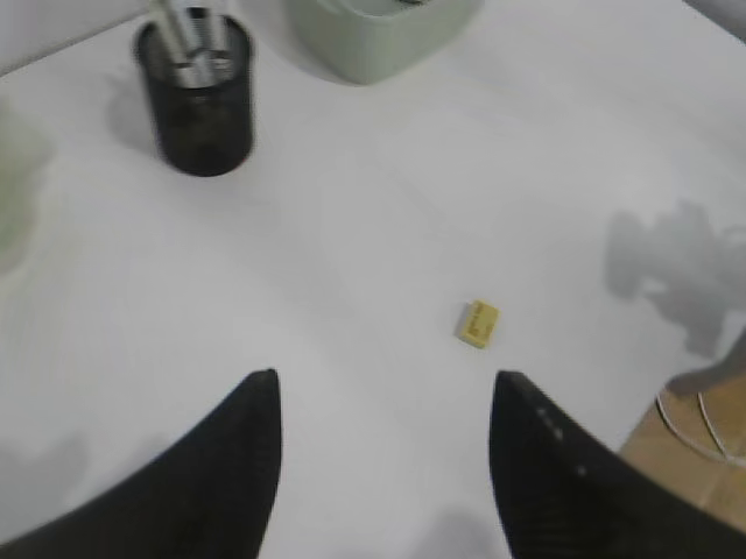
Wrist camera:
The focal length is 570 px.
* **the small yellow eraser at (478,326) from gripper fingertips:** 12.8 inches
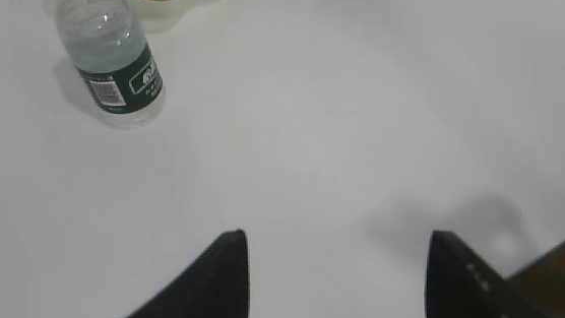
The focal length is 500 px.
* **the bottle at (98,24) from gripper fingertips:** 12.7 inches
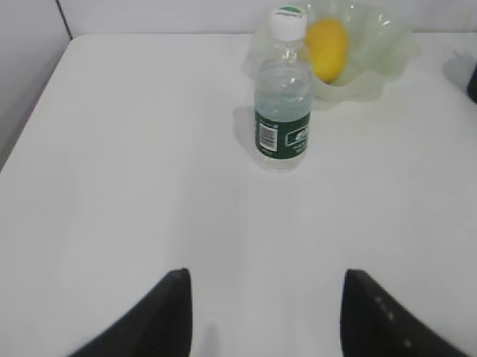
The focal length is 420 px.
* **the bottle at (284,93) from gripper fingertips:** 12.0 inches
